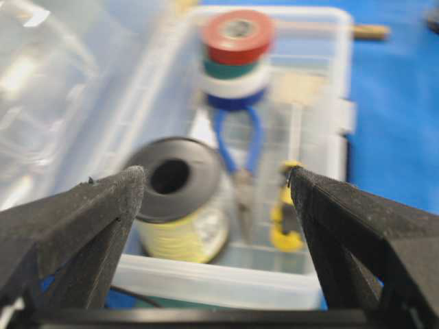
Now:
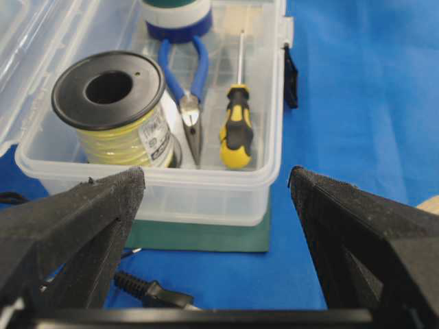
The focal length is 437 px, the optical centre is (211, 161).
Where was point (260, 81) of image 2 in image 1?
[314, 157]
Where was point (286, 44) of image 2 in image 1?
[344, 131]
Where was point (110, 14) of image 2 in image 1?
[171, 85]
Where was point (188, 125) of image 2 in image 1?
[241, 202]
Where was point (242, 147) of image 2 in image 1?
[294, 233]
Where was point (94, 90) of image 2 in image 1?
[155, 178]
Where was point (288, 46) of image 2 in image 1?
[347, 133]
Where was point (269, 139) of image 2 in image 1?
hidden
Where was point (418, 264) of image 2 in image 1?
on the gripper
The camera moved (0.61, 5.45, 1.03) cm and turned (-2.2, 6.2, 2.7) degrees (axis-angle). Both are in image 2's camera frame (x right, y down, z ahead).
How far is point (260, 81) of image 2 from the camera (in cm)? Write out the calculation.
Match in image 1: (314, 157)
Lens distortion: small
Corrected for the turn = (314, 157) rotated by (2.2, -6.2, -2.7) degrees = (265, 137)
Parallax in y = 137 − 81 = 56 px
Pixels from centre = 137 − 161 = -24 px
Depth = (focal length × move down − pixels from centre × move ahead) / parallax = (437 × 5.45 − (-24) × 1.03) / 56 = (2381.65 − (-24.72)) / 56 = 2406.37 / 56 = 43.0 cm
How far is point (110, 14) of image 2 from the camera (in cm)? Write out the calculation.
Match in image 1: (171, 85)
Lens distortion: small
Corrected for the turn = (171, 85) rotated by (2.2, -6.2, -2.7) degrees = (118, 69)
Parallax in y = 69 − 14 = 55 px
Pixels from centre = 69 − 161 = -92 px
Depth = (focal length × move down − pixels from centre × move ahead) / parallax = (437 × 5.45 − (-92) × 1.03) / 55 = (2381.65 − (-94.76)) / 55 = 2476.41 / 55 = 45.0 cm
